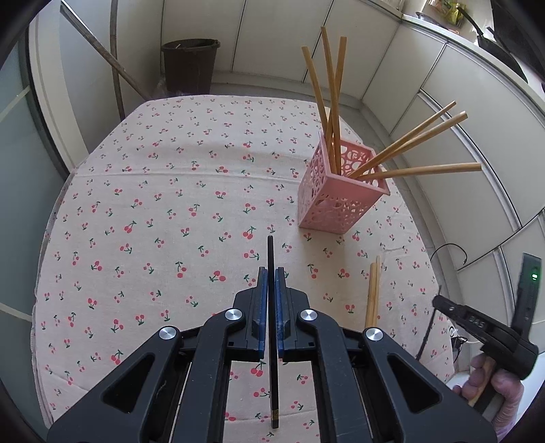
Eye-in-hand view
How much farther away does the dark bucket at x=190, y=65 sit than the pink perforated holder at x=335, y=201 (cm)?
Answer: 39.4
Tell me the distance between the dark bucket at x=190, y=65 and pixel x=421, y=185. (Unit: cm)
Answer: 107.9
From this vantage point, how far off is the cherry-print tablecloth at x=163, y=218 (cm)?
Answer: 23.2
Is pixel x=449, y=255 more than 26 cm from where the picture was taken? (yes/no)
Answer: yes
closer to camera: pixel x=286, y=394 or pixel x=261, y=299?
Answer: pixel x=261, y=299
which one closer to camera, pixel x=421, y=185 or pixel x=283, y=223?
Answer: pixel x=283, y=223
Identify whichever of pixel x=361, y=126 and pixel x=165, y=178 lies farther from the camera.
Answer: pixel x=361, y=126
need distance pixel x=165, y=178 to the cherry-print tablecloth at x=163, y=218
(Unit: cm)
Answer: 6.7
